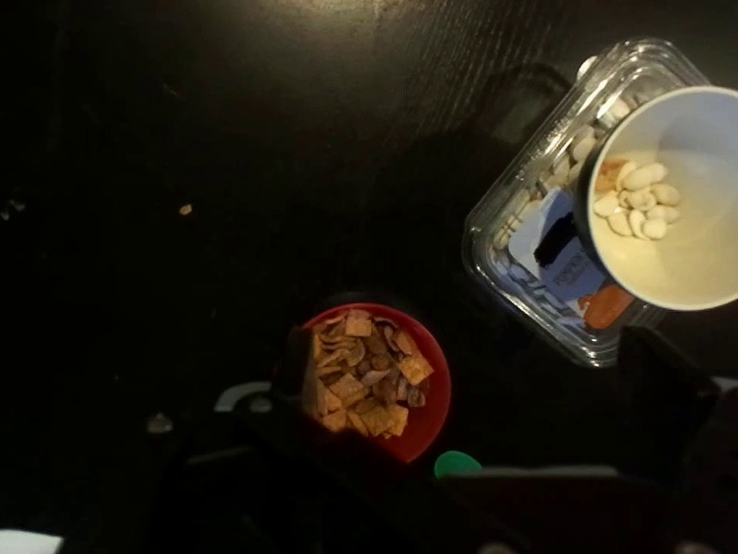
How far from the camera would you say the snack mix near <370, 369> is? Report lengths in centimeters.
40.2
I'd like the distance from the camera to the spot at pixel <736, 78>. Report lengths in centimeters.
42.0
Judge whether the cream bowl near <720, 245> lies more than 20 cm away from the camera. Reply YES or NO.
YES
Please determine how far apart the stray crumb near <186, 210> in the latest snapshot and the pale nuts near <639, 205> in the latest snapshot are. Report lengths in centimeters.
29.3
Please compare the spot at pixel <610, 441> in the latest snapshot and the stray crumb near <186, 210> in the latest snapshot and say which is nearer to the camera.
stray crumb near <186, 210> in the latest snapshot
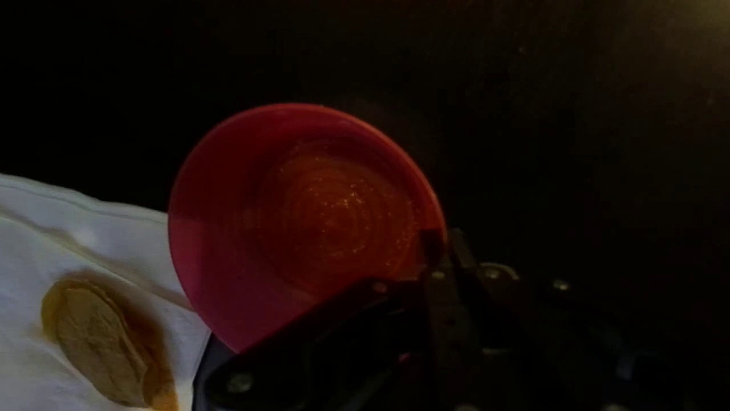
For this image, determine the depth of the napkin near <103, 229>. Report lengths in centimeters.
24.3
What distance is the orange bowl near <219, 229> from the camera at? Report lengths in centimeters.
20.0
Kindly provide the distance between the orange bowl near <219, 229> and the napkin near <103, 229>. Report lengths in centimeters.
9.2
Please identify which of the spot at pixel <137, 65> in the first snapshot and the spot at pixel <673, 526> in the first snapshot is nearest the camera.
spot at pixel <673, 526> in the first snapshot
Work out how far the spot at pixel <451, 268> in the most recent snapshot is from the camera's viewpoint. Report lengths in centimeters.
13.3
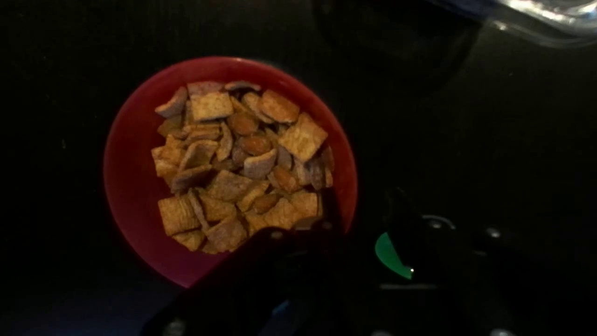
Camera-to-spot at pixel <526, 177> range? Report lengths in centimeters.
20.8
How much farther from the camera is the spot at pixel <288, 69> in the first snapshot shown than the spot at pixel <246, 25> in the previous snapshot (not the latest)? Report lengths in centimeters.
19.0
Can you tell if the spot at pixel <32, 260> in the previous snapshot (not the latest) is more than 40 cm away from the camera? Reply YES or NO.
NO
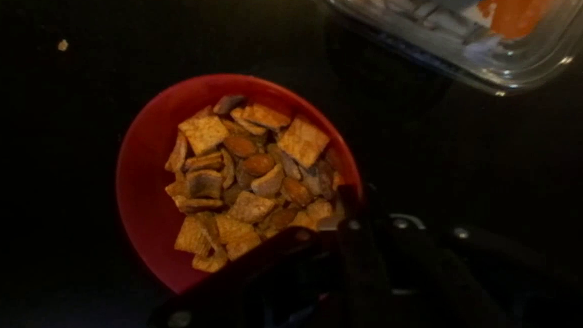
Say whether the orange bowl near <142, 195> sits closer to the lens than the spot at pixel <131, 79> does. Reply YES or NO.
YES
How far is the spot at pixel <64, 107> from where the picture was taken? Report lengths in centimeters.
28.1
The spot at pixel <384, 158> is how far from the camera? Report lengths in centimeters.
26.6
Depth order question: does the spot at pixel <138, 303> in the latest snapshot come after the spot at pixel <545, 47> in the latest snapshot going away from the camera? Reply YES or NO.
YES
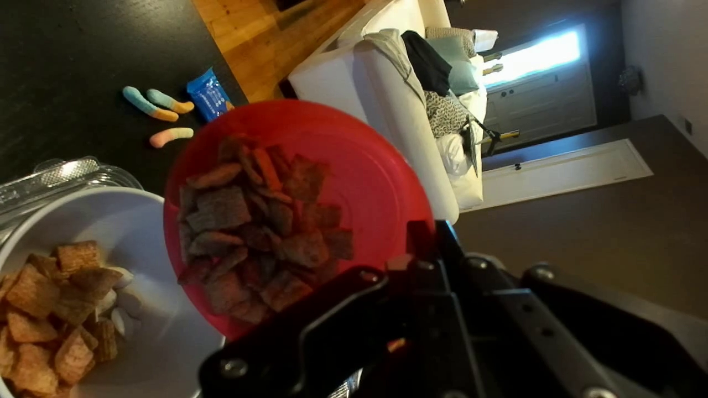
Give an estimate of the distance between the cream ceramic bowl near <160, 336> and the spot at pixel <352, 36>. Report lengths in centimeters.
208.2
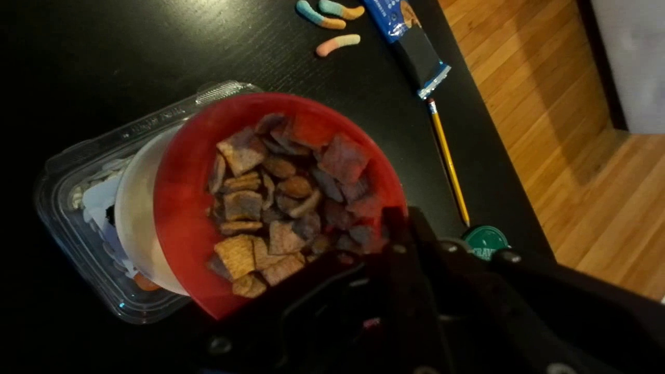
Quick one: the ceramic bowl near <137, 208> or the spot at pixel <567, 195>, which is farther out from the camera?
spot at pixel <567, 195>
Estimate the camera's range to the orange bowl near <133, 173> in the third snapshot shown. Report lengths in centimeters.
18.0
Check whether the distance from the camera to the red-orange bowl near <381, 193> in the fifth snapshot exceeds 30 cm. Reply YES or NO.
NO
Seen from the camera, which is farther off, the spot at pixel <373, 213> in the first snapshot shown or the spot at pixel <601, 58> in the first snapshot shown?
spot at pixel <373, 213> in the first snapshot shown
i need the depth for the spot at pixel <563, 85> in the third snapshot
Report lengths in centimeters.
19.2
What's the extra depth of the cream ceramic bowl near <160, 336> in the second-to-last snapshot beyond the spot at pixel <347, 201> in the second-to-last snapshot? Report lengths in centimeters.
6.4
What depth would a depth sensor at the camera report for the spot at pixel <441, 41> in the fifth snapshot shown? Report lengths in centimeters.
306.9
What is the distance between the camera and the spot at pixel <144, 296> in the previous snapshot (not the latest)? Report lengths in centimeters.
22.7
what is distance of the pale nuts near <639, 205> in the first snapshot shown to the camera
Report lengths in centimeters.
33.5
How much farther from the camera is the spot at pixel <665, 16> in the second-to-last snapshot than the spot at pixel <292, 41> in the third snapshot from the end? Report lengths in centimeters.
379.3
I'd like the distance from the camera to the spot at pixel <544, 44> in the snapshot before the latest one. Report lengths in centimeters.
473.7
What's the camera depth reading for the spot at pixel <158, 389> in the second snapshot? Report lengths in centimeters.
27.3
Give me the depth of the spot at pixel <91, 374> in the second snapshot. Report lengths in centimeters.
26.9
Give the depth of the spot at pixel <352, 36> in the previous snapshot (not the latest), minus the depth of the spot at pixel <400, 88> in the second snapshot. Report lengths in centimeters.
189.5
